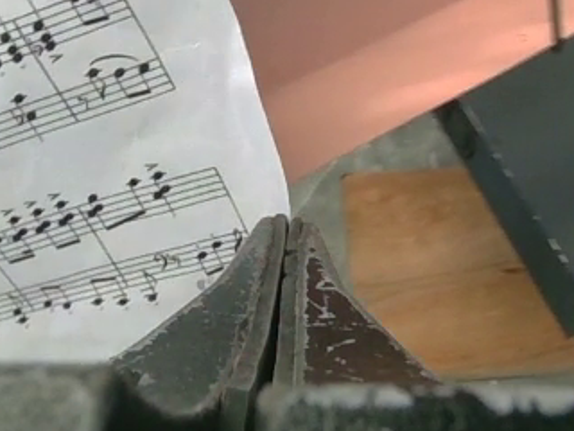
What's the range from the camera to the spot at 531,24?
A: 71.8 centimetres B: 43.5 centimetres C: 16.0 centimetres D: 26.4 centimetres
D
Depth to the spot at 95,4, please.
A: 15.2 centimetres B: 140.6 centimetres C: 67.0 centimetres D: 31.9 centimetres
A
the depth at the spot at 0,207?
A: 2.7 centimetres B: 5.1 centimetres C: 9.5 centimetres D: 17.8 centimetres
D
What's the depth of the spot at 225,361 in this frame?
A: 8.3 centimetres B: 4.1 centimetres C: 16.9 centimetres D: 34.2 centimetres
A
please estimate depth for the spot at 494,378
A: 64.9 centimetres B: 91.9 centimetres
A
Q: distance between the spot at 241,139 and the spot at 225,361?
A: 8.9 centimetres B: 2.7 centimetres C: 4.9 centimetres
A
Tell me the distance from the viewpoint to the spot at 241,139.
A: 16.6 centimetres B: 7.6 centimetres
A
